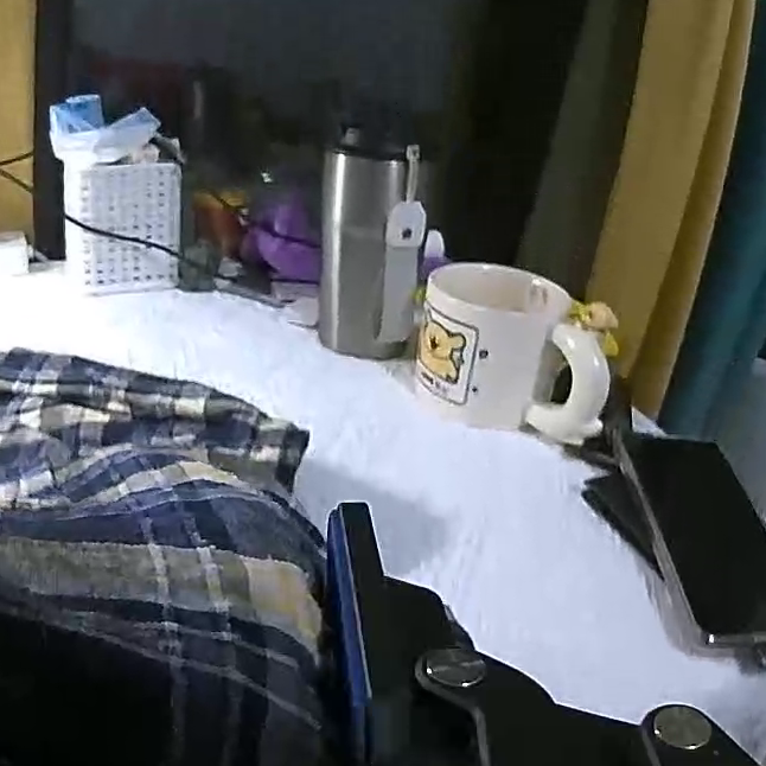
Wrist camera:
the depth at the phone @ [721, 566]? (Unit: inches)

About 11.7 inches.

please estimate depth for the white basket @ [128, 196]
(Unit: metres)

About 0.599 metres.

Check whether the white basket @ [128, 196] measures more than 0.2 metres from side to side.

No.

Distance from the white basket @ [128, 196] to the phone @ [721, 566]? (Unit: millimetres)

About 515 millimetres.

